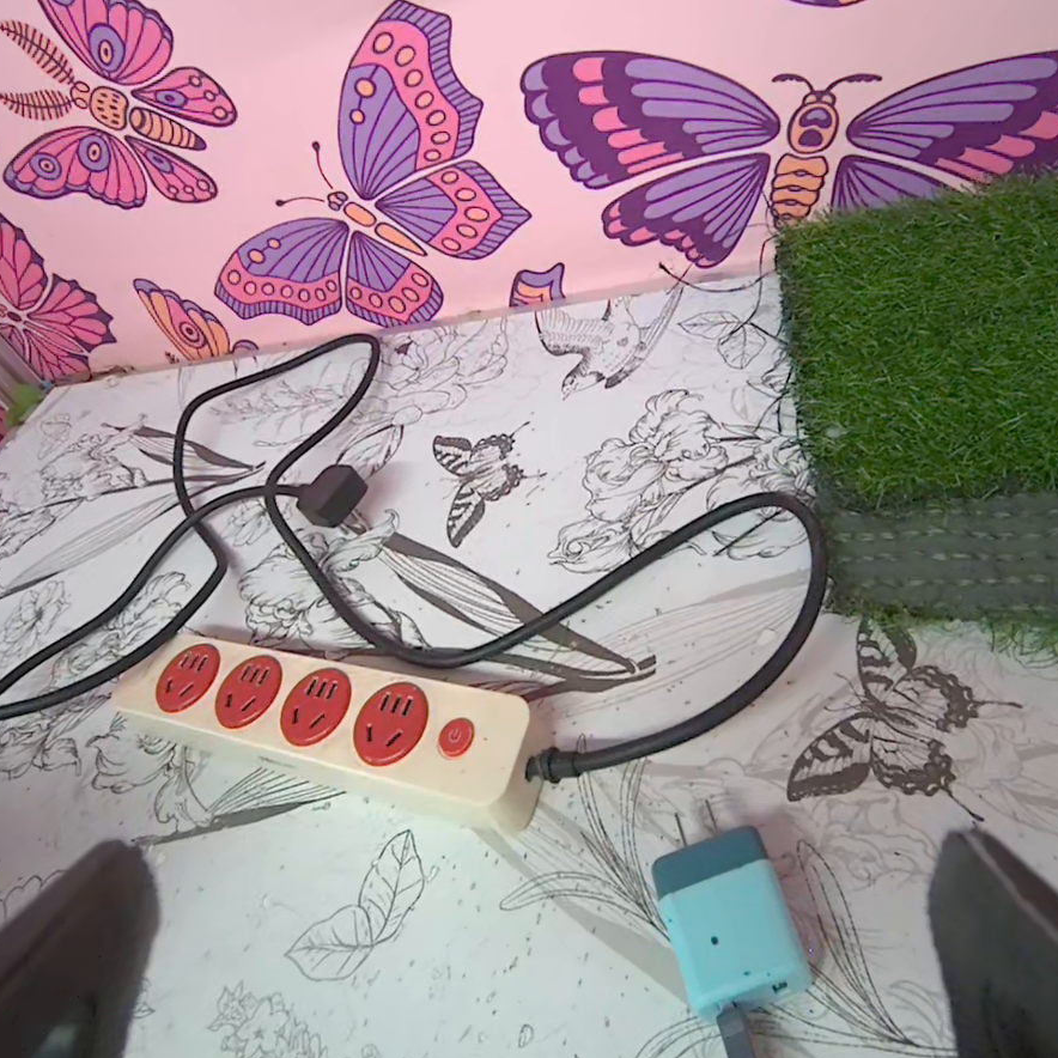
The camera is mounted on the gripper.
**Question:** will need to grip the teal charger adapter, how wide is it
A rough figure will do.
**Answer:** about 0.04 meters

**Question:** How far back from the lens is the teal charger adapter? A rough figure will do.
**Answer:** about 0.27 meters

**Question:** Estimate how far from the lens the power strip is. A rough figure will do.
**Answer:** about 0.36 meters

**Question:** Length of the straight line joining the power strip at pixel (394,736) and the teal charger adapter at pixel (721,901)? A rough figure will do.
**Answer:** about 0.15 meters

